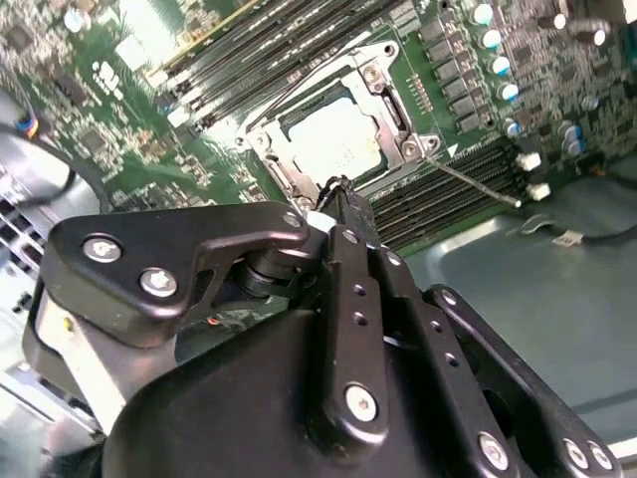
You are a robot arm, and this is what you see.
How far away does the cpu located at (334, 138) sit from the point where this was shot (centimeters)? A rough figure will do. Return JSON.
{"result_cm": 22}
Camera distance of the thin lever rod located at (478, 184) (centimeters)? A rough figure will do. Return JSON.
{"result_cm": 23}
Report the point-to-point distance between the point at (504, 464) and the point at (299, 362). In centimeters, please. A rough figure will do. Return JSON.
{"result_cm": 4}
